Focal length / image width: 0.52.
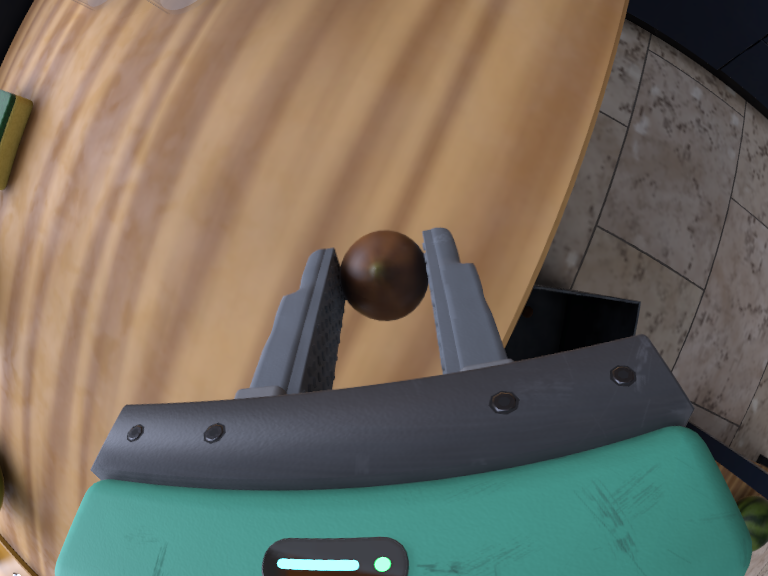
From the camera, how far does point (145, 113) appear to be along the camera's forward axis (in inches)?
9.13

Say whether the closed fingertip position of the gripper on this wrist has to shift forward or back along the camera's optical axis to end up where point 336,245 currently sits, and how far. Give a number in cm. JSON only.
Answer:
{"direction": "forward", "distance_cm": 6.7}

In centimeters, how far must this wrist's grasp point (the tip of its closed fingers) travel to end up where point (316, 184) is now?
9.1

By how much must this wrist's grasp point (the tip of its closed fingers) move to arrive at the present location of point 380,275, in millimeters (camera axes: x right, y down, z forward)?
(-1, 6, -19)

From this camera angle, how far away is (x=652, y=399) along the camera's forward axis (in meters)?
0.050

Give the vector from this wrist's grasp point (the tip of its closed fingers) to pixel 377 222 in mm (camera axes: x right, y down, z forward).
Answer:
(-3, -26, 63)

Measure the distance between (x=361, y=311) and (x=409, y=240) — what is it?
3.1 cm

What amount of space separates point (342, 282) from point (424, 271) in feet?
0.099

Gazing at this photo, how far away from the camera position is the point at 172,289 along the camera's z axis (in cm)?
23.4

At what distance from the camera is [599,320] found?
0.796m

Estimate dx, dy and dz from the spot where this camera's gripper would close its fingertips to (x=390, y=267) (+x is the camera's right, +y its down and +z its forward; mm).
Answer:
(3, 4, -18)

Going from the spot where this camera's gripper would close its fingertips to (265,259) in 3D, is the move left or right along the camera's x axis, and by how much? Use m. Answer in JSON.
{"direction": "left", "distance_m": 0.069}

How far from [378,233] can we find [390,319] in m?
0.032

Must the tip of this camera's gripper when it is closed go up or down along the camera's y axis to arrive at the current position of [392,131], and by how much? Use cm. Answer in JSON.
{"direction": "up", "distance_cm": 7.8}

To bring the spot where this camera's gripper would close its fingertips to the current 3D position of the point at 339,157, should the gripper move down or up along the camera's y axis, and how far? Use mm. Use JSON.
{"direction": "up", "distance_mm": 64}

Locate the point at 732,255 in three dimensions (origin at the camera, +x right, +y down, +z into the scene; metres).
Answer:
(1.160, -0.108, 0.955)

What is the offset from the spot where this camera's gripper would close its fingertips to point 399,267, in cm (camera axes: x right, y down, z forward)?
(0.6, 0.3, -1.6)

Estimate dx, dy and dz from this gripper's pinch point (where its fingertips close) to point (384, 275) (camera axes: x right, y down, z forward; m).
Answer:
(0.000, 0.006, -0.019)

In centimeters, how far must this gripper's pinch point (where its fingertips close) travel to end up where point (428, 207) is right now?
7.3

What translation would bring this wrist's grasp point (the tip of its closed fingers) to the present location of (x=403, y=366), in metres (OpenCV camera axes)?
(0.011, 0.054, 0.066)
